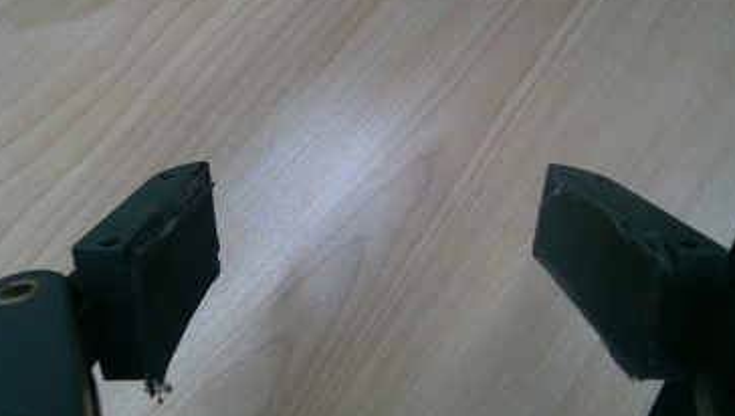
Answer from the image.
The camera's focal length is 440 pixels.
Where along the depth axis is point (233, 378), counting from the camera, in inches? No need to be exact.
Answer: 5in
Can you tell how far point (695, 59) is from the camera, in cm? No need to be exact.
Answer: 18cm
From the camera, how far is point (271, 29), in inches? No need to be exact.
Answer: 7in
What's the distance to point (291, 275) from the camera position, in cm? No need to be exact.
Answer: 15cm
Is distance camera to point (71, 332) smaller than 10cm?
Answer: yes
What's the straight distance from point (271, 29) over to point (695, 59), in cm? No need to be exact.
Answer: 17cm
